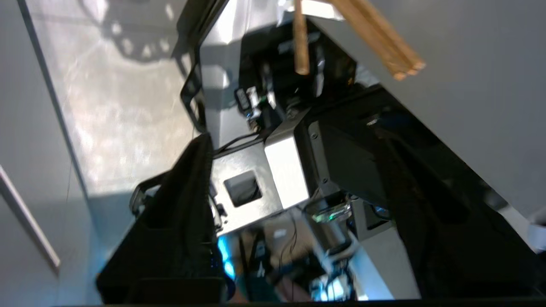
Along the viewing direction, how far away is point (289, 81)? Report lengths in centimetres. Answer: approx. 69.3 cm
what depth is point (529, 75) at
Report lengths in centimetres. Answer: approx. 14.1 cm
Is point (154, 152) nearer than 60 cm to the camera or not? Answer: no
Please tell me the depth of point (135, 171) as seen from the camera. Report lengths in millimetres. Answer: approx. 1016 mm
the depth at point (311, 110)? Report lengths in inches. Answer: approx. 18.7 in
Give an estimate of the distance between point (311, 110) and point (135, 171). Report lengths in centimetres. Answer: approx. 79.6 cm
